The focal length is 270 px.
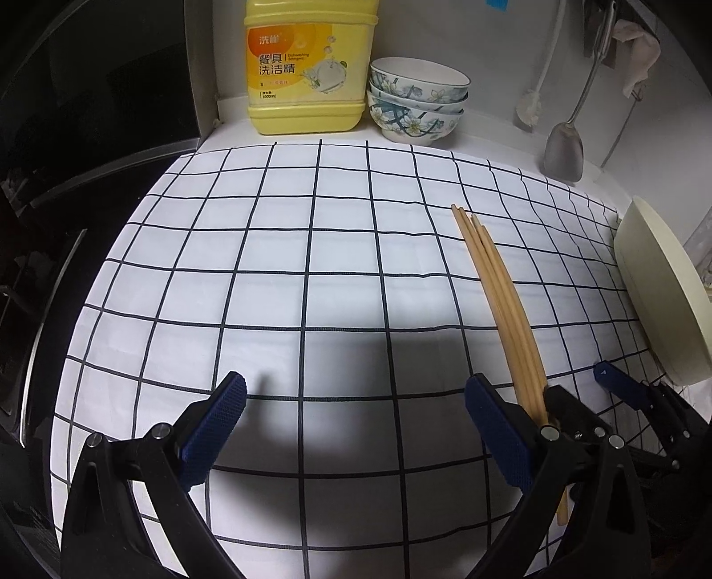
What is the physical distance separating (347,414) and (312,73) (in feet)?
1.00

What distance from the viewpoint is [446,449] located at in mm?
117

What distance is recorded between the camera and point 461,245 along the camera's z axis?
0.645 ft

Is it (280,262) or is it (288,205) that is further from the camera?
(288,205)

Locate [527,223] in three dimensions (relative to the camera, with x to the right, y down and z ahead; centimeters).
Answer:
(17.5, -7.5, 23.1)

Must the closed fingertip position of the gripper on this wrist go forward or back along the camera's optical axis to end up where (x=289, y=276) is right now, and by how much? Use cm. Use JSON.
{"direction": "forward", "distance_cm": 3.5}

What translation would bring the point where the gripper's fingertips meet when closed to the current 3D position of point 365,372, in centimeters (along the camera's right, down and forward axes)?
(0.5, 0.4, 0.7)

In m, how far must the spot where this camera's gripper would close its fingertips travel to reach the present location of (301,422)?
0.04

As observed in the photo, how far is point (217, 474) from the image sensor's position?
0.10 metres

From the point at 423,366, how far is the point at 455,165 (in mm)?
218

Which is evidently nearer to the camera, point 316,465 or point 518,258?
point 316,465

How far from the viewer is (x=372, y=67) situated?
0.710ft

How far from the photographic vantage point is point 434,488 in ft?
0.35

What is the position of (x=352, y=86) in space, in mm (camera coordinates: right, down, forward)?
(-4, -232, 235)

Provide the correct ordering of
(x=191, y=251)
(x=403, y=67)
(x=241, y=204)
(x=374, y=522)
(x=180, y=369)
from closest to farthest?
(x=374, y=522), (x=180, y=369), (x=191, y=251), (x=241, y=204), (x=403, y=67)

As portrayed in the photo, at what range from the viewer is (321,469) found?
0.11 meters

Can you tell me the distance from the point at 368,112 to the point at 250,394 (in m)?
0.35

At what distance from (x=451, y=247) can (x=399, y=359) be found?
0.10m

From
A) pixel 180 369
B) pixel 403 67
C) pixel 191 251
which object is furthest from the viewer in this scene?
pixel 403 67

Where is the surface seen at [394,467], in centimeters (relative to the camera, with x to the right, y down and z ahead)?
(1.8, 8.1, 11.1)

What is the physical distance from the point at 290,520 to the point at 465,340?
0.450 feet

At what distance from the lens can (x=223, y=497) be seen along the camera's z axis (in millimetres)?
92

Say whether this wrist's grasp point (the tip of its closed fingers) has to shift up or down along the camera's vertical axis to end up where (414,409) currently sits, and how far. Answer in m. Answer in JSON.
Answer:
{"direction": "down", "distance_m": 0.022}

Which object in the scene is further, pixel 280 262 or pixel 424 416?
pixel 280 262

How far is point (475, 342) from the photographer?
153mm

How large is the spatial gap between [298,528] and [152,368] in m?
0.11

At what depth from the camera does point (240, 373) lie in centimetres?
12.9
